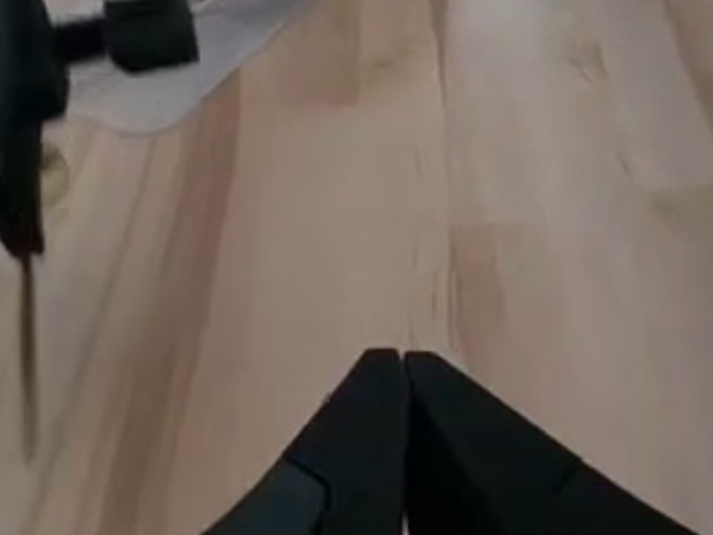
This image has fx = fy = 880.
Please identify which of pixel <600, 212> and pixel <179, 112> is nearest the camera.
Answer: Pixel <600, 212> is closer.
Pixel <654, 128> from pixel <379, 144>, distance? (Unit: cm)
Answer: It's about 13.9 cm.
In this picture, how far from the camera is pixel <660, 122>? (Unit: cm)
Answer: 44.6 cm, roughly.
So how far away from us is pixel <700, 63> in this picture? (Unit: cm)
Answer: About 47.8 cm.
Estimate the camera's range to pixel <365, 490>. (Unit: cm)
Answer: Roughly 6.9 cm from the viewpoint.
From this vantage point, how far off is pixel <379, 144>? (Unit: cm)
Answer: Pixel <379, 144> sits about 45.5 cm away.
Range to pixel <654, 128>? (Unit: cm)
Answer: About 44.3 cm.
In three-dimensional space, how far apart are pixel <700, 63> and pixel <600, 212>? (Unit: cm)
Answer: About 13.5 cm apart.
